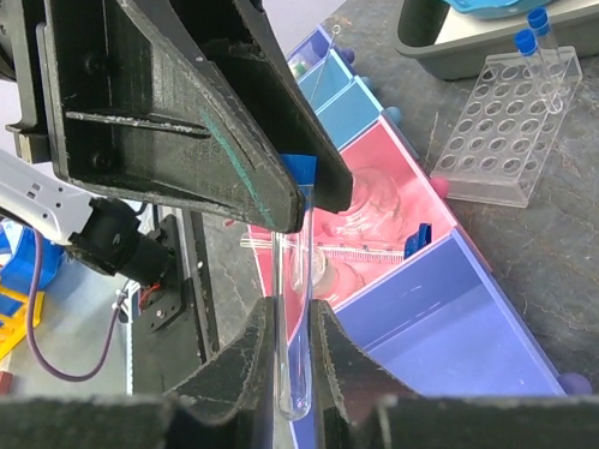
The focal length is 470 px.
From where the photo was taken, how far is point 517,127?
37.8 cm

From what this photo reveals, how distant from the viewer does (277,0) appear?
770mm

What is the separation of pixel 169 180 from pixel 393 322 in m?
0.26

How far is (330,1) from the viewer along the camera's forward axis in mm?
788

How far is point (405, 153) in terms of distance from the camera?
0.38m

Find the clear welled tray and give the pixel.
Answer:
[497,137]

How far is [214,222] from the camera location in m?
0.66

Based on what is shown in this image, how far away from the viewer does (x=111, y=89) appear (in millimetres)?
154

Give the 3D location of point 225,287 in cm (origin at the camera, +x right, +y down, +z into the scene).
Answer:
(-9.0, 7.7, 56.7)

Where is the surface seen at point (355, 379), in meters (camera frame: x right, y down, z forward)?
(0.010, 0.028, 0.083)

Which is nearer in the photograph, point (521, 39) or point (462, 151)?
point (521, 39)

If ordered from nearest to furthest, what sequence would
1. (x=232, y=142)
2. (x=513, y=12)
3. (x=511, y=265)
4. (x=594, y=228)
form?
(x=232, y=142) → (x=594, y=228) → (x=511, y=265) → (x=513, y=12)

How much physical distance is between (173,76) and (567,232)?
1.032 feet

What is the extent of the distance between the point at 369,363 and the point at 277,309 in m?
0.06

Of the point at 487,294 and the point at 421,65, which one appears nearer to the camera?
the point at 487,294

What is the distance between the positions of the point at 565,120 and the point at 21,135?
39.7 centimetres

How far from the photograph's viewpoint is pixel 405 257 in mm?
366

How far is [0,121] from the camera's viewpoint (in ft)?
2.54
